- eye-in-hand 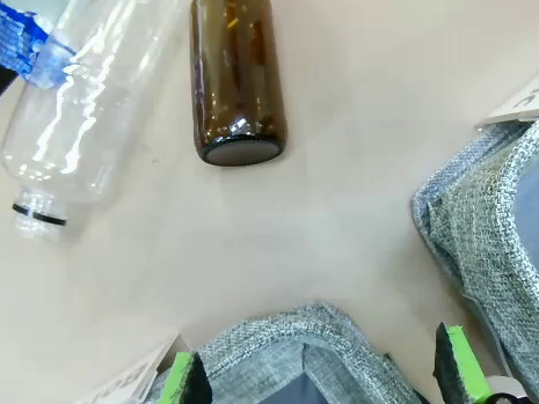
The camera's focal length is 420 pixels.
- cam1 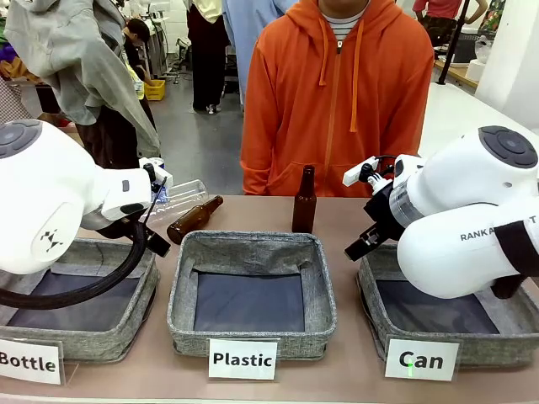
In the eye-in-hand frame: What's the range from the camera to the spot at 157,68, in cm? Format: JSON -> {"estimate_cm": 30.1}
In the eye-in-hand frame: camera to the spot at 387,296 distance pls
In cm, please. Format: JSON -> {"estimate_cm": 23.6}
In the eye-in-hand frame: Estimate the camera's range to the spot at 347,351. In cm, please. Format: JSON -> {"estimate_cm": 16.6}
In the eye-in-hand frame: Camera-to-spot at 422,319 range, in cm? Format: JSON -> {"estimate_cm": 22.9}
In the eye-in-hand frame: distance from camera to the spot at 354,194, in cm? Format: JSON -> {"estimate_cm": 25.1}
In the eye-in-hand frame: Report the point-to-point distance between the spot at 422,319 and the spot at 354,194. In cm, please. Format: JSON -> {"estimate_cm": 8.6}
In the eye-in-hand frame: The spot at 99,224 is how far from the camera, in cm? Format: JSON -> {"estimate_cm": 28.8}
